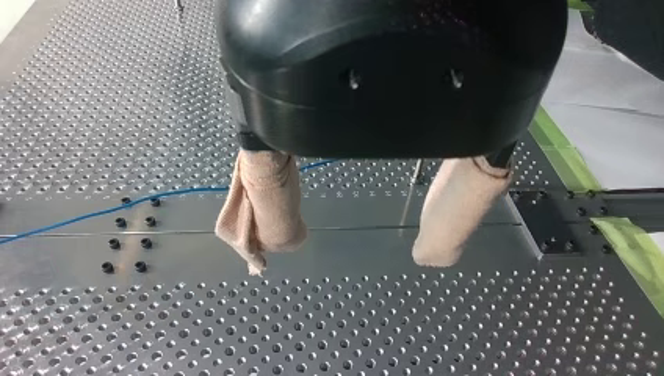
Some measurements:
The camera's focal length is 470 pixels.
Distance from the surface at <581, 248> to the surface at <169, 50>?
Answer:
~26.1 in
Distance from the surface at <572, 223> to the surface at <154, 157>?
Answer:
~20.0 in
Distance from the surface at <149, 99> to the surface at <144, 293>?
Answer:
~13.1 in
Please determine whether the surface at <144, 293> is closer to the camera than the surface at <154, 157>. Answer yes or no.
Answer:
yes
Quick one: depth of the surface at <169, 50>?
Answer:
~30.4 in
What's the z-distance of the surface at <581, 248> from the camera?
Answer:
~21.0 in
